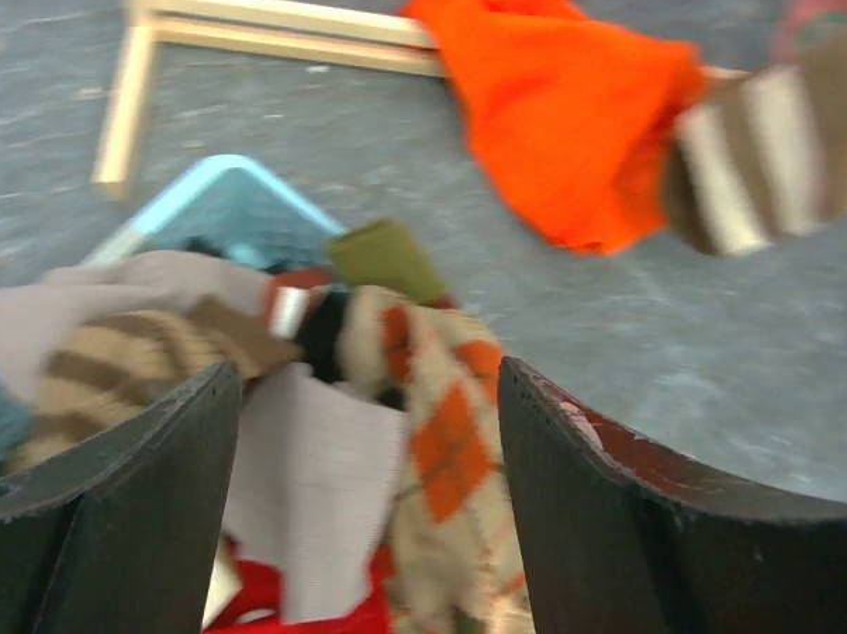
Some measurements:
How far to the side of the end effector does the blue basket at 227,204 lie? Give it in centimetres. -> Estimate: 7.6 centimetres to the left.
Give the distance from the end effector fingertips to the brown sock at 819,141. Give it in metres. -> Estimated at 0.285 metres.
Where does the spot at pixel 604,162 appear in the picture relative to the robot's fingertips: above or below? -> In the picture, the spot at pixel 604,162 is above the robot's fingertips.
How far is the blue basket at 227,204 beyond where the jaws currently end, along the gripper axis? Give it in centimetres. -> 16.5 centimetres along the approach axis.
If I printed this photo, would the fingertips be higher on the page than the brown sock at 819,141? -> No.
